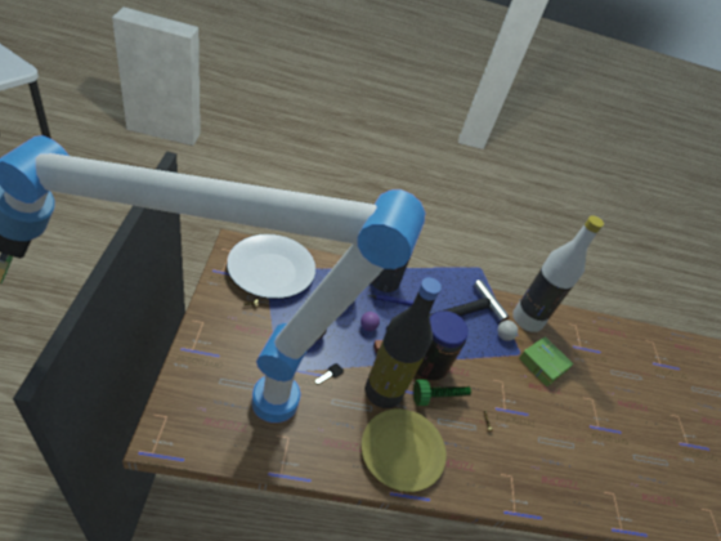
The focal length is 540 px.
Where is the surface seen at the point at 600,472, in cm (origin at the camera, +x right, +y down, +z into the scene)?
(45.3, 38.0, 97.1)

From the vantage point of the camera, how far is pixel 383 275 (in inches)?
44.69

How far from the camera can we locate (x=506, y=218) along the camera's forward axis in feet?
8.760

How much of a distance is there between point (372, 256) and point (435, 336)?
40.3 centimetres

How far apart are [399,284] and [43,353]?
0.674m

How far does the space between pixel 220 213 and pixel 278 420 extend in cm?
41.8

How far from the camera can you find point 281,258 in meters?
1.178

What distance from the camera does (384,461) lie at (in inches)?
35.38

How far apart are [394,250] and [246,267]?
2.042 ft

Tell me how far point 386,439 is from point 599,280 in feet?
6.294

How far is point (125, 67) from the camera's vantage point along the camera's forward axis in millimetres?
2302

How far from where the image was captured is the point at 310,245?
7.376 feet

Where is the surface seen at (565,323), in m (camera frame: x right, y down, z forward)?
(0.481, 0.126, 1.225)

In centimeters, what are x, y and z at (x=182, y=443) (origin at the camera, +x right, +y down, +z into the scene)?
(-28.4, 27.7, 85.9)

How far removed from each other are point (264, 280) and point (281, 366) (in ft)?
1.175

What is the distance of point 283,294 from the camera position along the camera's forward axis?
1089 millimetres

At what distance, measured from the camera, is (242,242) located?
1161 mm

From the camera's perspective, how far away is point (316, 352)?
1031 mm
